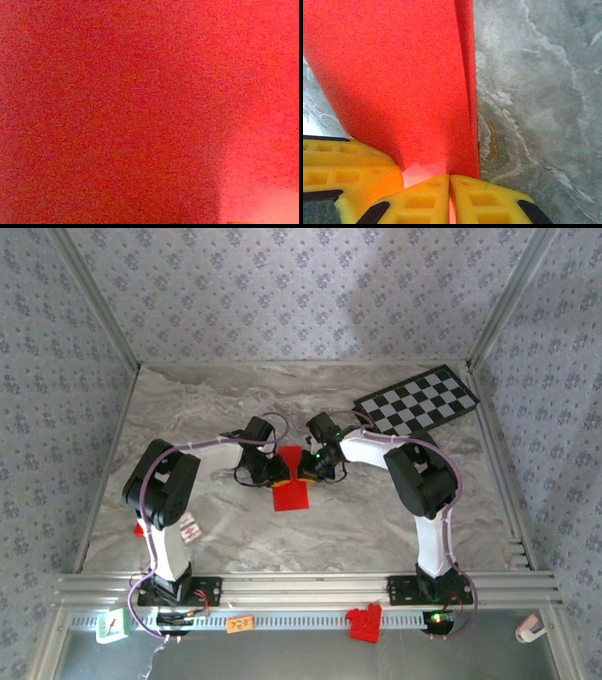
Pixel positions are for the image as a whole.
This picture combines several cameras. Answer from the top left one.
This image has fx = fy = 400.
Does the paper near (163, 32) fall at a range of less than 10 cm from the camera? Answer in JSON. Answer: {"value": true}
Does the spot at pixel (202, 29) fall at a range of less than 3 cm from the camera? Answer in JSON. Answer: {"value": false}
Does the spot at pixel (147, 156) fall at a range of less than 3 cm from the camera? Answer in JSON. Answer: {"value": false}
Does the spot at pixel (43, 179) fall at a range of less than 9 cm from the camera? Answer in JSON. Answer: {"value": true}
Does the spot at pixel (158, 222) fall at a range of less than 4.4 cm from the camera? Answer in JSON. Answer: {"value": false}
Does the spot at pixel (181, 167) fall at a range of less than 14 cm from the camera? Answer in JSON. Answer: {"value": true}
